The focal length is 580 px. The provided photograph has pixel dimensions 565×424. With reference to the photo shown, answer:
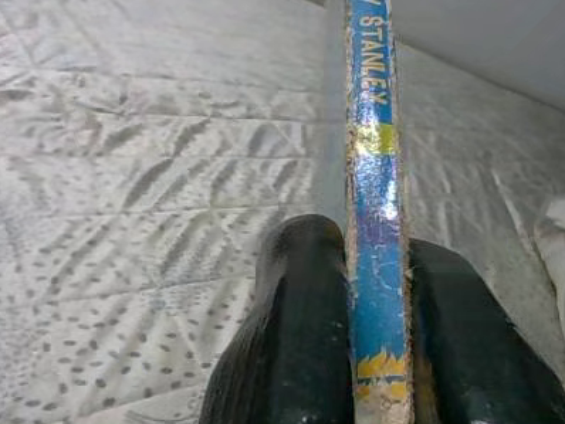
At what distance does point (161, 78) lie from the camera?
810 millimetres

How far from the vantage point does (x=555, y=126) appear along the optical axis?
1293mm

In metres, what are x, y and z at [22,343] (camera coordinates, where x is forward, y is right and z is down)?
(0.414, -0.180, 0.092)

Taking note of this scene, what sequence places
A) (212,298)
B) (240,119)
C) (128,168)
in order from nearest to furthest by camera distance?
(212,298) < (128,168) < (240,119)

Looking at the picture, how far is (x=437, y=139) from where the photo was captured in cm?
98.9

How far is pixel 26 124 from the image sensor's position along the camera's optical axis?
626 millimetres

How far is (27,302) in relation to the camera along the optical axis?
0.44 metres

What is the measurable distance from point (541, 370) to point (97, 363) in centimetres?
40.1

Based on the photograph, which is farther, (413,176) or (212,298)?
(413,176)

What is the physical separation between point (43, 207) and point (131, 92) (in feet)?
0.88

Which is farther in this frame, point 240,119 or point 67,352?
point 240,119

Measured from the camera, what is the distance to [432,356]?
0.06 m

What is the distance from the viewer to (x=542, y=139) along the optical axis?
1.19m

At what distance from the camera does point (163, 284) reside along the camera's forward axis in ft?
1.65

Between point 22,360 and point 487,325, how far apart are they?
0.40 meters

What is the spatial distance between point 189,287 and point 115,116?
28.2cm

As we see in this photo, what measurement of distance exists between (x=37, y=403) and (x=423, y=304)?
374 mm

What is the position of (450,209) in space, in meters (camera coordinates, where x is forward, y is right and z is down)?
(0.801, 0.238, -0.004)

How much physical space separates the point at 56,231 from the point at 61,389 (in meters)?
0.16

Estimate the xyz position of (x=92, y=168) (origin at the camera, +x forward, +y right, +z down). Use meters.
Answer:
(0.602, -0.191, -0.045)

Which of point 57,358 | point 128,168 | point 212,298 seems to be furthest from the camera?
point 128,168

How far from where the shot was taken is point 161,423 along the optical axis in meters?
0.40

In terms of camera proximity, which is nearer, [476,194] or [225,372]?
[225,372]
